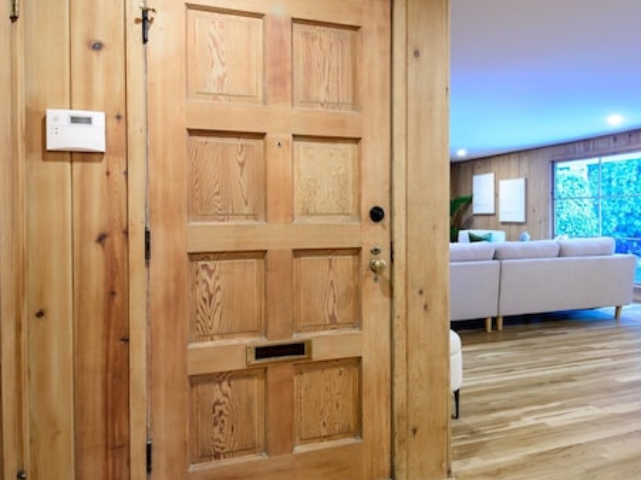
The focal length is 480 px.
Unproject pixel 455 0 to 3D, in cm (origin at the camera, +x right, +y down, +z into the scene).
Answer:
(73, -129, 254)

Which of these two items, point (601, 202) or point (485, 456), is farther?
point (601, 202)

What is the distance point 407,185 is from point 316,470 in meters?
1.16

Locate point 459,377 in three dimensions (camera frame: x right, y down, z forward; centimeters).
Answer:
(76, 74, 264)

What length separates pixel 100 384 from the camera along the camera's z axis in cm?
159

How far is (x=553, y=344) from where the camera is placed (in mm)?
4330

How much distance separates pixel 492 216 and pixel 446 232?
8.05 meters

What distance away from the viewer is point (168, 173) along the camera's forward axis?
1.63m

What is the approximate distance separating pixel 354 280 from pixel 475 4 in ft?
5.77

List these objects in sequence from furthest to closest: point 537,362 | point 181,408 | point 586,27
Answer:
point 537,362
point 586,27
point 181,408

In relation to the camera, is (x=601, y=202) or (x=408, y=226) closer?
(x=408, y=226)

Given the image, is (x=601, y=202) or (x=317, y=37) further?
(x=601, y=202)

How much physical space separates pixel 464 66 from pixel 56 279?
3.35m

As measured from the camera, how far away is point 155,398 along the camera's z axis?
1.66 metres

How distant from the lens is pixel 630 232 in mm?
6910

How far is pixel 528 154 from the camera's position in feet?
27.9

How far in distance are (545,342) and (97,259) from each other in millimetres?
4036

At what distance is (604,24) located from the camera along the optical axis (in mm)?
2896

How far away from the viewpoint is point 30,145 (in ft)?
4.86

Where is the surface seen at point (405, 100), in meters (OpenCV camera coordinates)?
(0.34, -0.56, 1.90)

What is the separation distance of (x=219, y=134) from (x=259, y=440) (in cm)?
114

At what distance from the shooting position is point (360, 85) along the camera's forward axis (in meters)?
1.84

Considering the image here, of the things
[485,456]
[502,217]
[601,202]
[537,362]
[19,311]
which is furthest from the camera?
[502,217]
